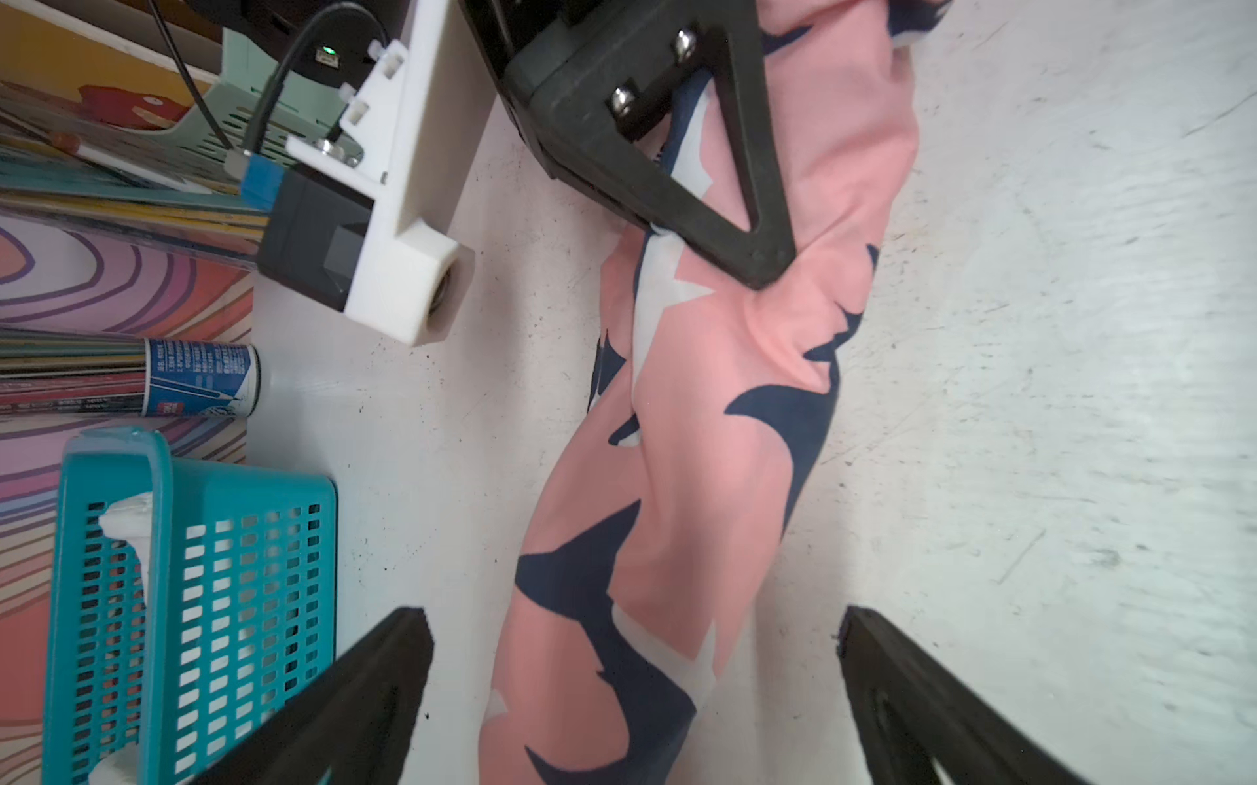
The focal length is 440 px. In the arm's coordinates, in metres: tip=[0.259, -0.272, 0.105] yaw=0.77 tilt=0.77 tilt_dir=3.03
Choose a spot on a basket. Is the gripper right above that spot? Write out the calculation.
Basket: at (177, 685)
Spot straight below the gripper: (688, 590)
Gap right in the picture ≈ -0.287 m
Gap up in the picture ≈ -0.086 m
Picture right, in the arm's axes = (cos(yaw), sin(yaw)) = (cos(0.77), sin(0.77)) = (0.718, 0.696)
Picture up, in the arm's axes = (-sin(yaw), cos(yaw)) = (-0.696, 0.718)
Move = gap right · picture right + gap up · picture up = -0.287 · (0.718, 0.696) + (-0.086) · (-0.696, 0.718) = (-0.146, -0.261) m
New position = tip + move = (0.259, -0.272) + (-0.146, -0.261) = (0.113, -0.533) m
Distance to move = √((-0.146)² + (-0.261)²) = 0.299 m
Lined up (within 0.02 m)? 0.299 ≥ 0.02, so no
